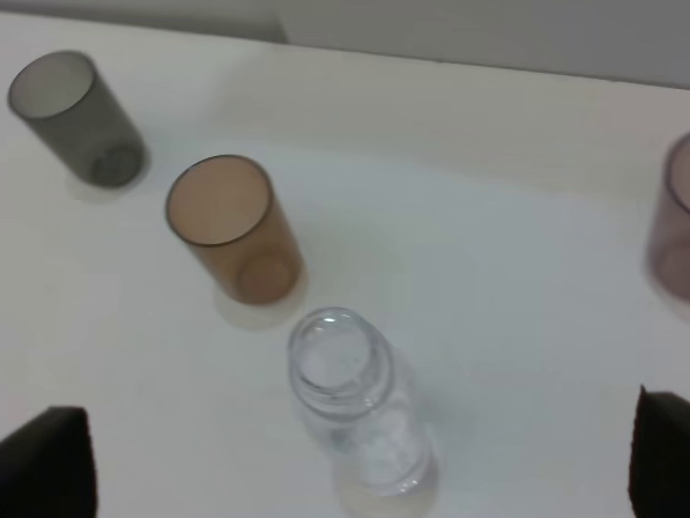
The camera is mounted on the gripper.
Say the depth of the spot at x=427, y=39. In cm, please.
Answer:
approx. 57.8 cm
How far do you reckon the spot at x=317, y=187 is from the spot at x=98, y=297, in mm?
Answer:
approx. 183 mm
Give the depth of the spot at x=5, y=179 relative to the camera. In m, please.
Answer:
approx. 0.599 m
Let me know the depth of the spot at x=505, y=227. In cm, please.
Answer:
approx. 50.7 cm
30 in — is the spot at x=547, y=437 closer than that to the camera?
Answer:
yes
